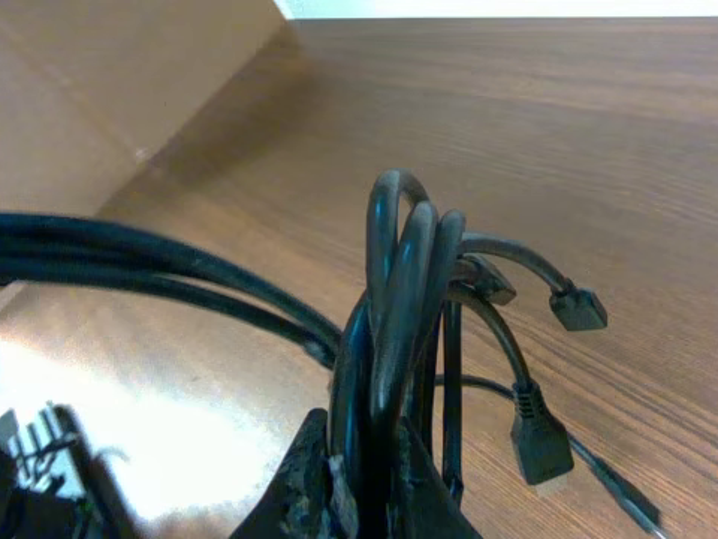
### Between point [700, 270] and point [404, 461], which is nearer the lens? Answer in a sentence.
Of point [404, 461] and point [700, 270], the lower depth value goes to point [404, 461].

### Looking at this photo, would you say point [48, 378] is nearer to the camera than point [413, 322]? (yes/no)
no

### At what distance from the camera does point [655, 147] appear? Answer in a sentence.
The distance between the lens and point [655, 147] is 0.421 m.

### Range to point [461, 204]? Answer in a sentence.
Point [461, 204] has a depth from the camera of 0.491 m.

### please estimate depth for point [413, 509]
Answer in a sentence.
The range from the camera to point [413, 509] is 0.059 m.

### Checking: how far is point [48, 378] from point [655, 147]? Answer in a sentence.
The segment joining point [48, 378] and point [655, 147] has a length of 0.766 m.

